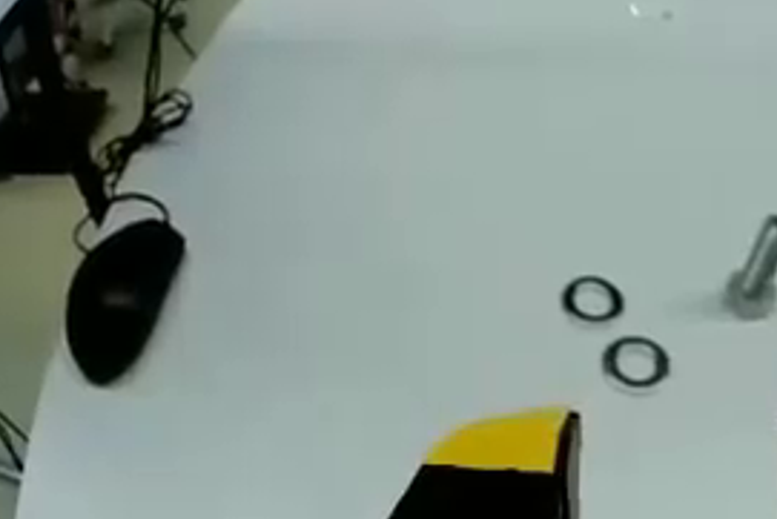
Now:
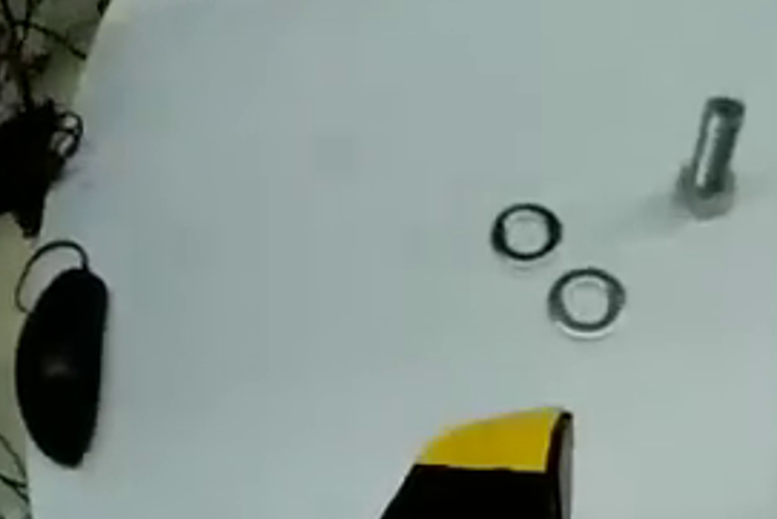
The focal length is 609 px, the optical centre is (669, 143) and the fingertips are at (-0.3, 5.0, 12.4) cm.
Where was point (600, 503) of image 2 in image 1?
out of view
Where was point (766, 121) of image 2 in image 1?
out of view
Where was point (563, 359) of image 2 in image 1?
[608, 404]
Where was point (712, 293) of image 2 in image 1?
[744, 378]
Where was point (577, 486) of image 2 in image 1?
[584, 489]
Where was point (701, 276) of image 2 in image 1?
[737, 362]
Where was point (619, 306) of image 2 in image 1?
[663, 372]
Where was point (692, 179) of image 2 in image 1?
[740, 283]
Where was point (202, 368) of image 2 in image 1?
[262, 337]
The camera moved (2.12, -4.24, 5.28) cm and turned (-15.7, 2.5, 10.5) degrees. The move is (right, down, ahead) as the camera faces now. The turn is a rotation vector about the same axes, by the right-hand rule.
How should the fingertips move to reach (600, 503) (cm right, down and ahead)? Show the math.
In image 1: out of view, so can't triangulate
Estimated depth ~ 21.9 cm
Right of the camera ~ -2.9 cm
Down from the camera ~ 14.9 cm
From the fingertips = (right, down, depth) - fingertips = (-2.9, 14.9, 21.9) - (-0.3, 5.0, 12.4) = (-2.6, 9.9, 9.5) cm
Would closing now pinch that exact spot? no
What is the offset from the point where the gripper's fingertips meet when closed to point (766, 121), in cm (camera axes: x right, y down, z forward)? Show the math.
In image 1: out of view, so can't triangulate
Estimated depth ~ 36.5 cm
Right of the camera = (x - centre x) * depth / focal length = (766 - 669) * 36.5 / 609 = 5.8 cm
Down from the camera = (y - centre y) * depth / focal length = (121 - 143) * 36.5 / 609 = -1.3 cm
From the fingertips = (right, down, depth) - fingertips = (5.8, -1.3, 36.5) - (-0.3, 5.0, 12.4) = (6.1, -6.3, 24.1) cm
Would closing now pinch that exact spot? no
